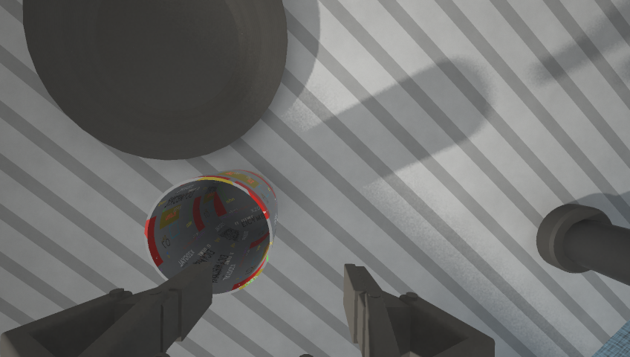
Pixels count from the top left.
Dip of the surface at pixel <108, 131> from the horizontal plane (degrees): 17 degrees
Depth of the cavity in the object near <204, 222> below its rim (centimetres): 11.7cm
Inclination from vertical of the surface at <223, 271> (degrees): 1 degree
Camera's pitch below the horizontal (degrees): 82 degrees
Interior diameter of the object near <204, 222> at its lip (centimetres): 8.4cm
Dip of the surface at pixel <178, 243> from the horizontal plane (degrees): 89 degrees
